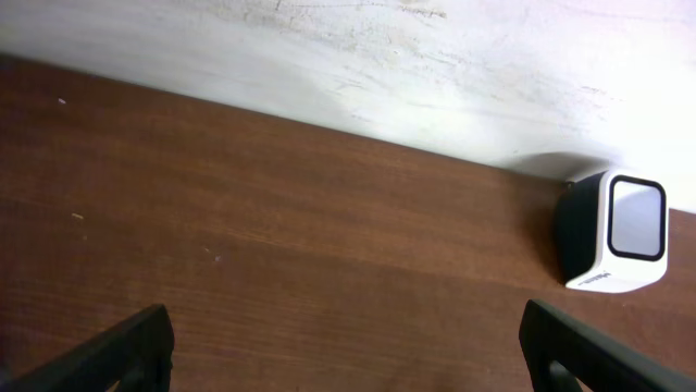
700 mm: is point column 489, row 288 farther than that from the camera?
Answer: No
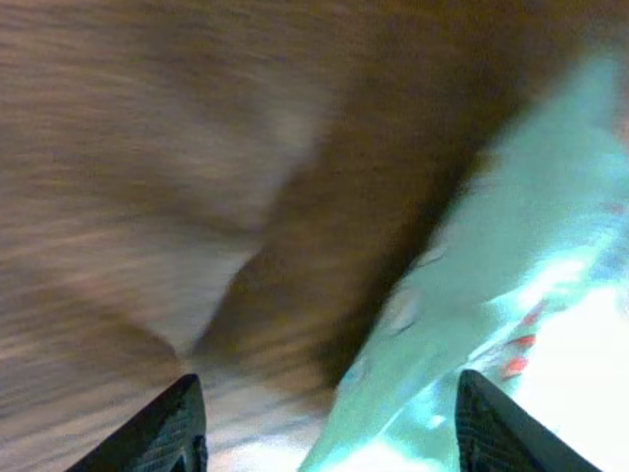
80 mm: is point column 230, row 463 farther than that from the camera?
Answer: Yes
